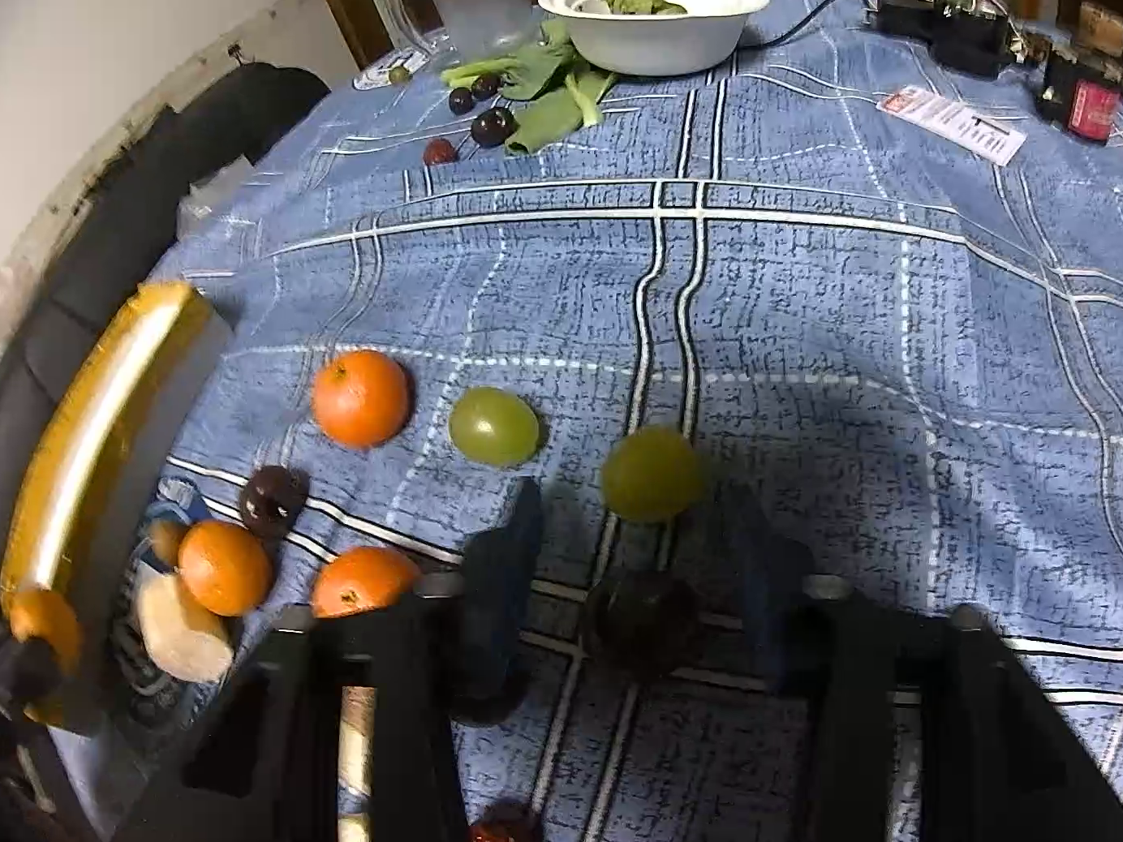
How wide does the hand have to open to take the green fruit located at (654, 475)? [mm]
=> I'd put it at 25 mm.
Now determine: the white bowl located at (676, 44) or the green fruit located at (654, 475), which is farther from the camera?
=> It's the white bowl.
